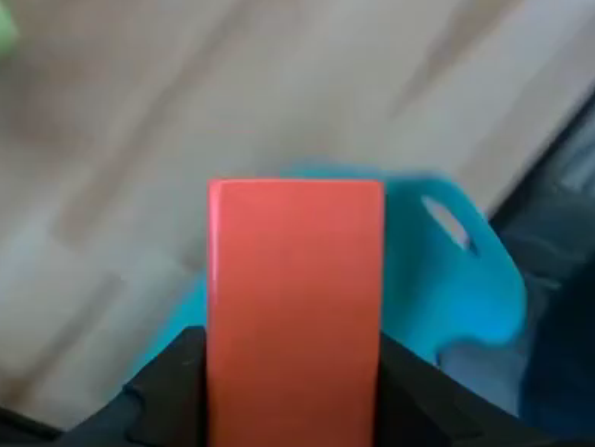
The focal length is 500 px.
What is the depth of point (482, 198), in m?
0.342
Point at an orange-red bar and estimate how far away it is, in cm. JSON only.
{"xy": [294, 228], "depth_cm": 8.1}
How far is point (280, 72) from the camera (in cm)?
23.5
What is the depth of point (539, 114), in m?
0.331
